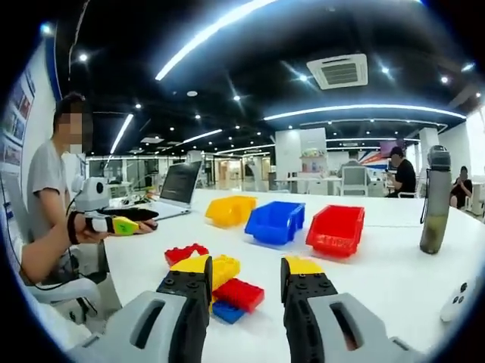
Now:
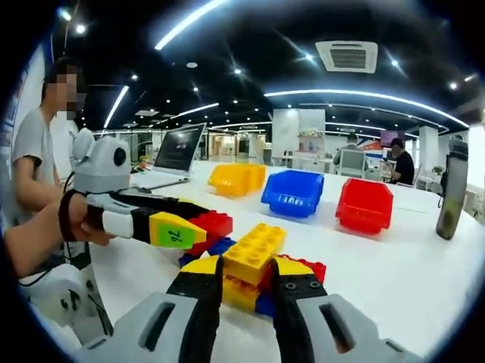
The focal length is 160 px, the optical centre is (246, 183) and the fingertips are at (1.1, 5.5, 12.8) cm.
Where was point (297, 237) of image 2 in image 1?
[269, 265]
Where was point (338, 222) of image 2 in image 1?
[311, 249]
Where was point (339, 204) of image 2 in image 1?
[309, 233]
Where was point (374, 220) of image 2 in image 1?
[343, 245]
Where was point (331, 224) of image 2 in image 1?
[306, 250]
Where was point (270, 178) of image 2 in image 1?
[253, 211]
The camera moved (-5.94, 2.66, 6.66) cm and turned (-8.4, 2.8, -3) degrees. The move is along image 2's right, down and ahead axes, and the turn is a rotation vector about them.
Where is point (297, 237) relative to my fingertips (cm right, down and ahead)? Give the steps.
In image 1: (269, 265)
Lens distortion: small
Without the rotation = (269, 265) rotated by (8.4, -2.8, 3) degrees = (256, 238)
Parallax in x = 256 - 297 = -41 px
Pixels from centre = 256 - 246 = 10 px
Depth = (focal length * move right - pixels from centre * move ahead) / parallax = (160 * (-5.94) - 10 * 6.66) / (-41) = (-950.4 - 66.6) / (-41) = -1017 / (-41) = 24.8 cm
Right of the camera ~ 8.6 cm
Down from the camera ~ 9.3 cm
Offset = (right, down, depth) - fingertips = (8.6, 9.3, 24.8) - (1.1, 5.5, 12.8) = (7.5, 3.8, 12.0) cm
Would closing now pinch that exact spot? no
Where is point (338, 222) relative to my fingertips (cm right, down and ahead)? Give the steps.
In image 1: (311, 249)
Lens distortion: too large to triangulate
Depth by eye ~ 28.5 cm
Right of the camera ~ 19.1 cm
Down from the camera ~ 8.3 cm
Offset = (right, down, depth) - fingertips = (19.1, 8.3, 28.5) - (1.1, 5.5, 12.8) = (18.0, 2.8, 15.7) cm
Would closing now pinch that exact spot? no
